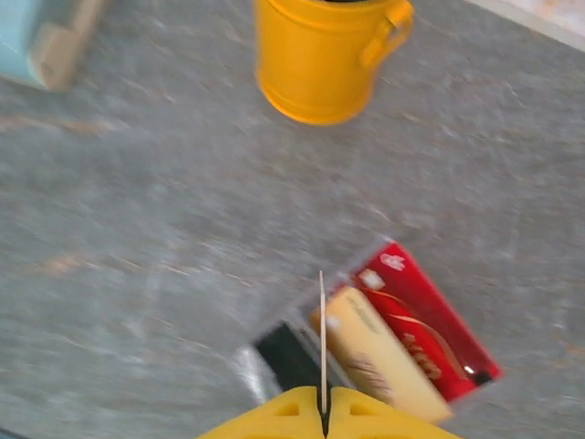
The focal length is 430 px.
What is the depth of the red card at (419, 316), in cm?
23.8
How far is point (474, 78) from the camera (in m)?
0.355
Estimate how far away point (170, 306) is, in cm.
28.1
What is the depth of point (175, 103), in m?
0.317
